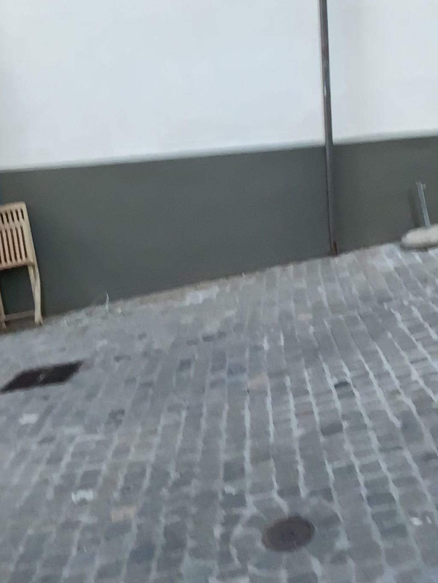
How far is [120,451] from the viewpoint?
3284 mm

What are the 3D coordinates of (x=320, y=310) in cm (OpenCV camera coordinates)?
(69, 13, 464)

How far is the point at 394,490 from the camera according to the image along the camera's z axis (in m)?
2.46

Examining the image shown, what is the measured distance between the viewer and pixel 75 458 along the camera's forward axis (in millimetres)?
3338

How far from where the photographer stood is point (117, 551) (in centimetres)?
253

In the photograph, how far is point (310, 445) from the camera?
2.91 m

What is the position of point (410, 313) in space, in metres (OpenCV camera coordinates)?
(1.16, 0.13, 4.13)

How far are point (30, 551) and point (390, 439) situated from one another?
1454 millimetres

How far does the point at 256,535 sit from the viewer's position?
7.94 feet

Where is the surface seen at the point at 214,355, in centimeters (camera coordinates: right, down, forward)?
(-3, 40, 430)

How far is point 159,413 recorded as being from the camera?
361cm

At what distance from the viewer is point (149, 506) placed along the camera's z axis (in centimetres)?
276

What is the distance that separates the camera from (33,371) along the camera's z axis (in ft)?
15.9
